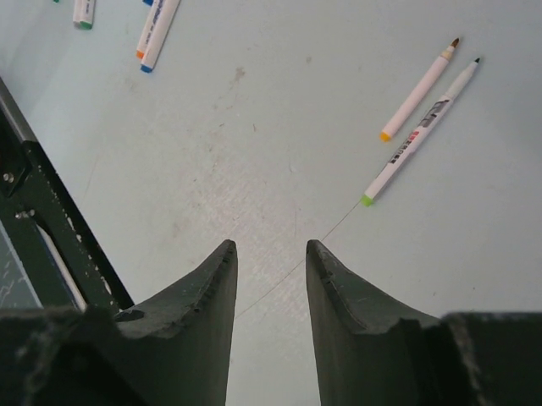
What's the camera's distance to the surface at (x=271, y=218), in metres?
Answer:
I'd estimate 0.337 metres.
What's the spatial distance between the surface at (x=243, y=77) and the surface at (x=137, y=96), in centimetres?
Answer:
Approximately 14.0 centimetres.
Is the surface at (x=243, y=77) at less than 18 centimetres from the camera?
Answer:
No
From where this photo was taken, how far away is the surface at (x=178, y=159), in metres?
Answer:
I'd estimate 0.387 metres.
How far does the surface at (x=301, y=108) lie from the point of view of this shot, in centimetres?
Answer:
32.2 centimetres from the camera.
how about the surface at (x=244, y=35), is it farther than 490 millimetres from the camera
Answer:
No
